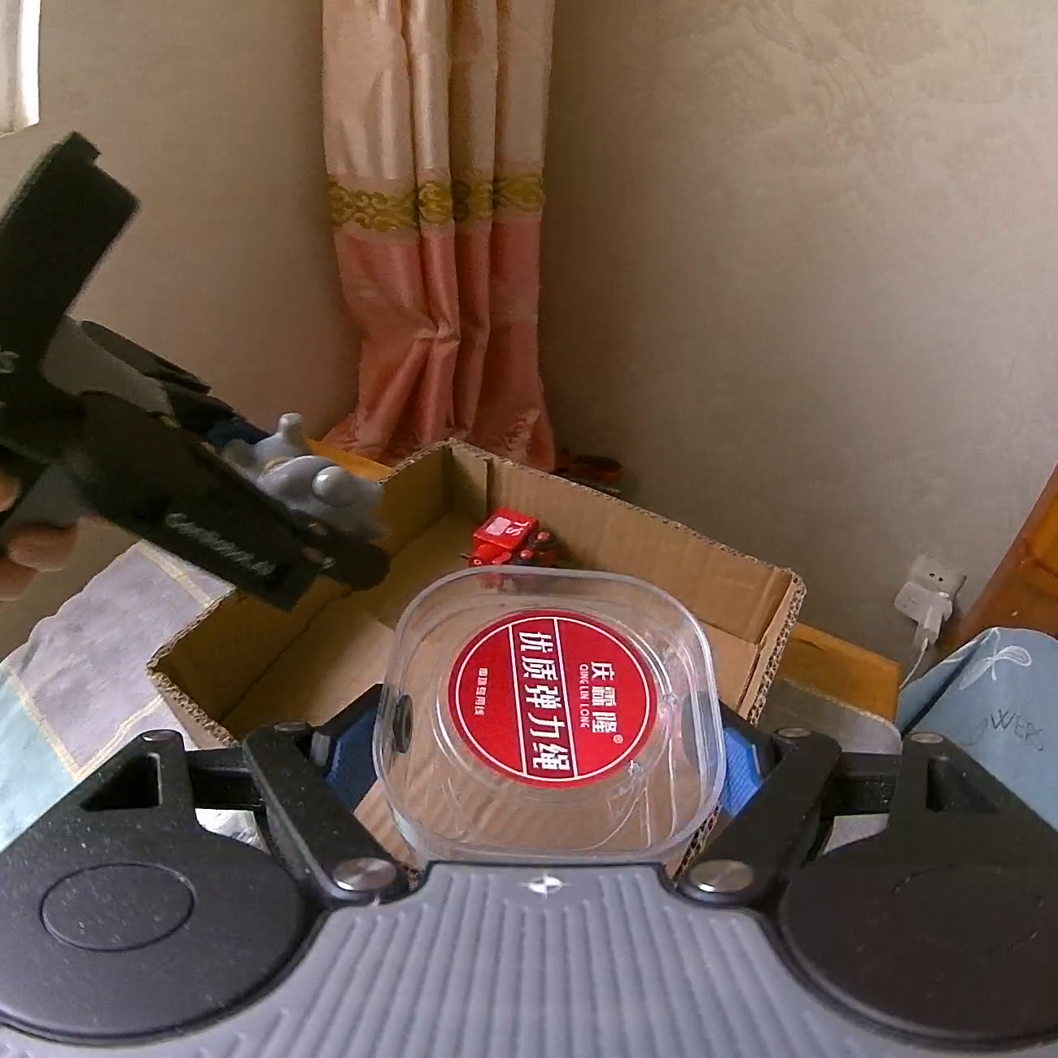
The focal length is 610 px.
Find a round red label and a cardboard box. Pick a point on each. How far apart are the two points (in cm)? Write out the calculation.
Round red label: at (549, 696), depth ≈ 11.5 cm
Cardboard box: at (251, 666), depth ≈ 31.0 cm
Offset across the image ≈ 16.9 cm
Depth offset = 31.0 − 11.5 = 19.5 cm
Straight-line distance = √(offset across the image² + depth offset²) = √(16.9² + 19.5²) = 25.8 cm
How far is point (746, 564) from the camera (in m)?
0.342
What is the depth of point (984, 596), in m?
0.629
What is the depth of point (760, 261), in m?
0.699
